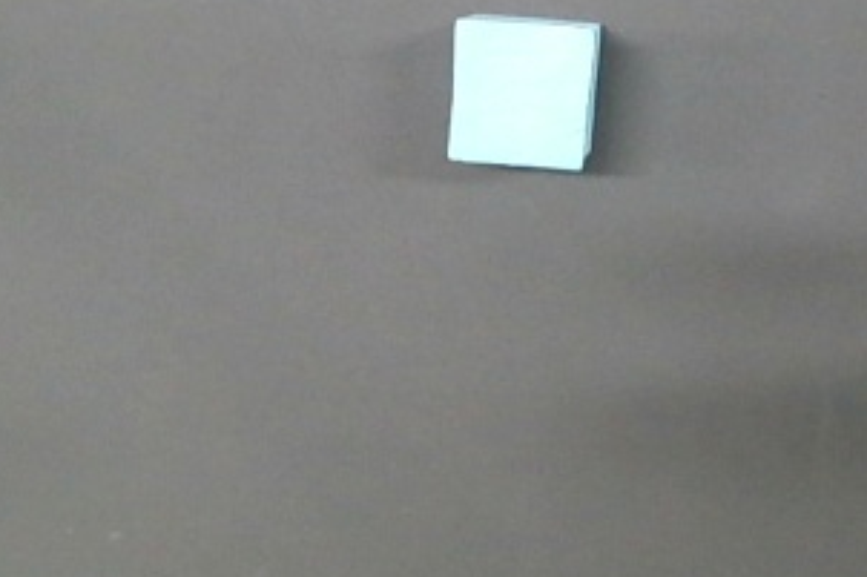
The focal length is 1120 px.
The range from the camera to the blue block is forty-six centimetres.
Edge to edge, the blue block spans six centimetres.
